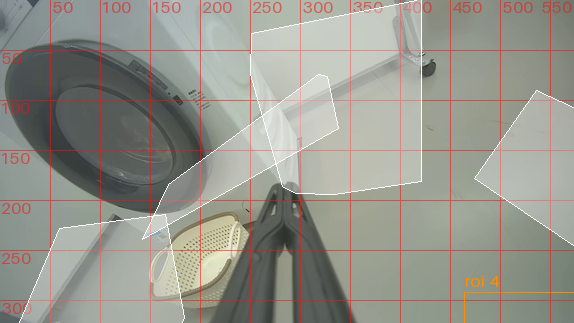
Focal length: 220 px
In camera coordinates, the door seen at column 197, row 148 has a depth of 51 cm.
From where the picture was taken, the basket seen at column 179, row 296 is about 51 cm away.
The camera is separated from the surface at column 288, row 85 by 110 cm.
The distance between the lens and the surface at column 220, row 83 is 51 cm.
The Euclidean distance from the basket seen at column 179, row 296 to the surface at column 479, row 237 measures 66 cm.
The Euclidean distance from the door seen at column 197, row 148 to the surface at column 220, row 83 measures 16 cm.
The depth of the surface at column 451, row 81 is 81 cm.
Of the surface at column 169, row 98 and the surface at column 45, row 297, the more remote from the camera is the surface at column 45, row 297.
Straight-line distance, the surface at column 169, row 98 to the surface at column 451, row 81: 94 cm.
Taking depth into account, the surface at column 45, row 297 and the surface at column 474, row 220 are 170 cm apart.
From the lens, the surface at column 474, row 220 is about 46 cm away.
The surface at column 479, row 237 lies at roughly 43 cm from the camera.
